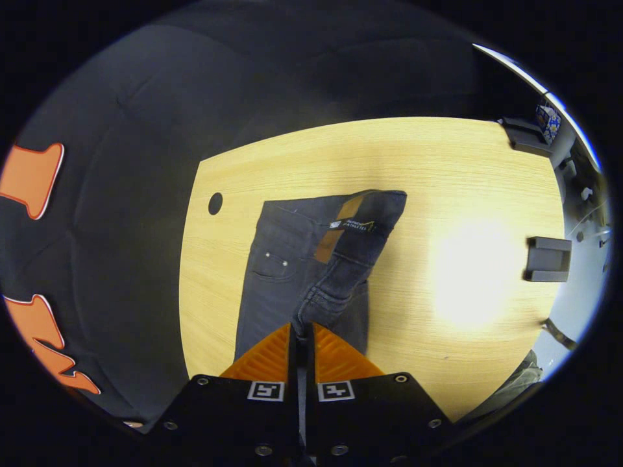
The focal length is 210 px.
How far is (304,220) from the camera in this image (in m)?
0.297

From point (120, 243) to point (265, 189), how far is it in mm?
359

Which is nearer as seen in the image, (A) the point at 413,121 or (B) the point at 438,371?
(B) the point at 438,371

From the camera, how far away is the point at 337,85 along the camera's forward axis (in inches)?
16.44

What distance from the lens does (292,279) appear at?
0.288 m

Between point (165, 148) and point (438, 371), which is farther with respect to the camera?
point (165, 148)

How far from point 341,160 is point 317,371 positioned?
28.8 cm

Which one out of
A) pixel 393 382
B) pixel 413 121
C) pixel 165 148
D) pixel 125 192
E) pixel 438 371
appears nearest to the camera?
pixel 393 382

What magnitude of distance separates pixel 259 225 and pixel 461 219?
0.987 ft

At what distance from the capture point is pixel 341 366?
0.082m

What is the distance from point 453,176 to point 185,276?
0.607 meters

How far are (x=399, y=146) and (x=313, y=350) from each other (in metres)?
0.280

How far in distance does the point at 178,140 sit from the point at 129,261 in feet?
1.245

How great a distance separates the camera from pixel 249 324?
1.046ft

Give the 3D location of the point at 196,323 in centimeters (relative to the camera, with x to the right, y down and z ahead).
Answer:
(-28.5, 25.9, 41.8)

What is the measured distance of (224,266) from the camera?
38.0 cm

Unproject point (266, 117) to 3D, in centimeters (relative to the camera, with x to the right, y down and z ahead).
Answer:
(-12.1, -37.3, 49.3)

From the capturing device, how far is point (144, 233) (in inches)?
14.90

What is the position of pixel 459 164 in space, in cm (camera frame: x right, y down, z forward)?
(18.7, -9.9, 19.8)

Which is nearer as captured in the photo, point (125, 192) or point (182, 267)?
point (125, 192)

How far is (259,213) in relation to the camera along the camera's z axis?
0.352m

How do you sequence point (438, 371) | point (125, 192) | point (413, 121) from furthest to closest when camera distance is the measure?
point (125, 192) → point (413, 121) → point (438, 371)

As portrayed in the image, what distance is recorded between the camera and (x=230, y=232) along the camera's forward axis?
15.20 inches
